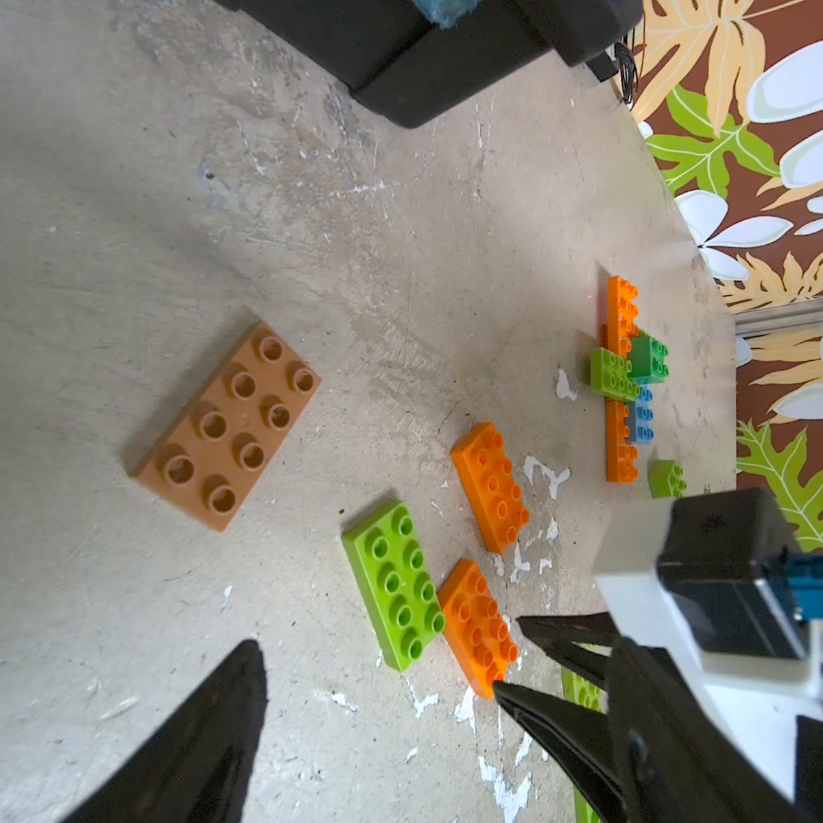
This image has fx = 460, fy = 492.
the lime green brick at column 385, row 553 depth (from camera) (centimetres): 19.5
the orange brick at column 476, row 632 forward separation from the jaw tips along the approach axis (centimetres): 10.1
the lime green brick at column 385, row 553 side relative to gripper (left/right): left
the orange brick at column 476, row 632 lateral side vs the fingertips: right
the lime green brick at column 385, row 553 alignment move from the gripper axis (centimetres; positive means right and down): [-2.3, 5.3]
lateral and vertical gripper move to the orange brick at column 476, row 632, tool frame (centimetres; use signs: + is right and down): [1.9, 11.9]
